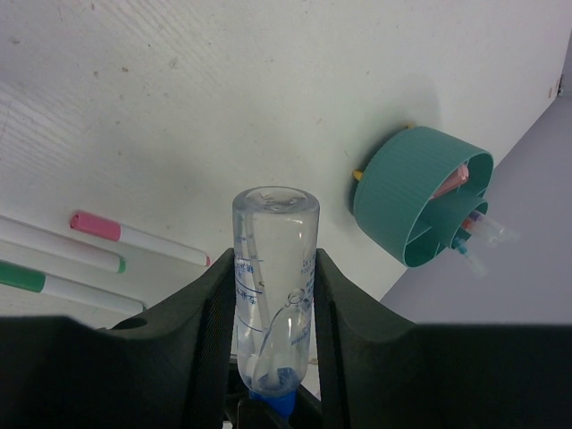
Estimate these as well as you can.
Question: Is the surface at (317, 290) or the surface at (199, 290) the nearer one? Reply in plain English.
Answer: Of the surface at (317, 290) and the surface at (199, 290), the camera is closer to the surface at (199, 290).

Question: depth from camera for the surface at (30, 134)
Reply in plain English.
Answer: As far as I can tell, the surface at (30, 134) is 18.9 centimetres from the camera.

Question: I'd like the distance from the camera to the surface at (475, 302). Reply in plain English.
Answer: From the viewpoint of this photo, the surface at (475, 302) is 64.9 centimetres away.

